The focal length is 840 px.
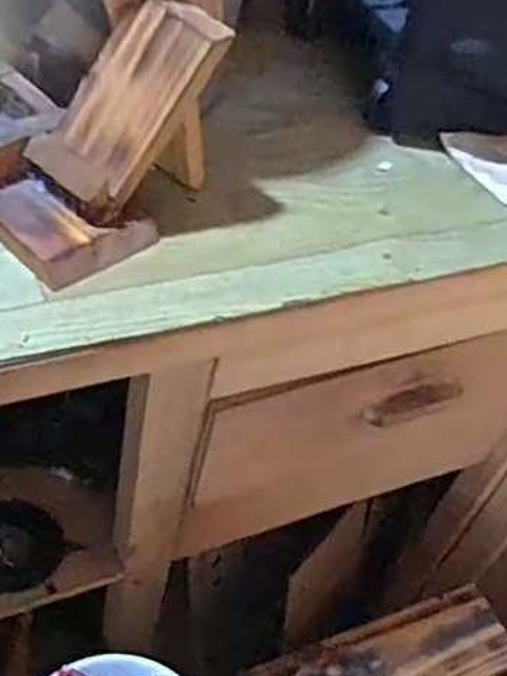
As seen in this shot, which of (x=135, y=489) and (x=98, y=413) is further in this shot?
(x=98, y=413)

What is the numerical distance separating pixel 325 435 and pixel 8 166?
344 millimetres

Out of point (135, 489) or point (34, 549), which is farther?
point (34, 549)

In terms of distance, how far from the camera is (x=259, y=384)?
0.66 m

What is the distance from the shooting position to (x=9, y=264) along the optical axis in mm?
576

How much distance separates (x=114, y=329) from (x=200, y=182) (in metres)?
0.17

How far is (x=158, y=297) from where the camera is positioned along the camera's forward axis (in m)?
0.58

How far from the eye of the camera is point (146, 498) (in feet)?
2.31

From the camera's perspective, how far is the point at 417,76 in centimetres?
74.2

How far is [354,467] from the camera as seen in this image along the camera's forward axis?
0.91 metres

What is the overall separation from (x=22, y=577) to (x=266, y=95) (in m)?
0.51

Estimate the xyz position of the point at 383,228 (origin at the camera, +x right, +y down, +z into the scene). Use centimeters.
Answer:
(10.2, -8.4, 68.2)

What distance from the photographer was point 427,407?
2.516ft

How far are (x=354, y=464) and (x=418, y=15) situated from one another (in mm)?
439

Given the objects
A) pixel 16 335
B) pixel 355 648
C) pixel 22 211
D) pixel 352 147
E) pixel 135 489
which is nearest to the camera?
pixel 16 335

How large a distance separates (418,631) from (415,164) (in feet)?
1.60

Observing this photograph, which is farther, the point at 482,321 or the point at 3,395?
the point at 482,321

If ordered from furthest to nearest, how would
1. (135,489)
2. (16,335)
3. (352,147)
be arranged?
(352,147) → (135,489) → (16,335)

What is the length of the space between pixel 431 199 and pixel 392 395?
6.61 inches

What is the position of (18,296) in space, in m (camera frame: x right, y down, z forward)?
(-0.157, -0.027, 0.557)

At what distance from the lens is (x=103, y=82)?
60.7 cm

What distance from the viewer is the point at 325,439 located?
0.74 metres

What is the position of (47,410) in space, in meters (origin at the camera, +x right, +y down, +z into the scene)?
(-0.199, 0.071, 0.799)
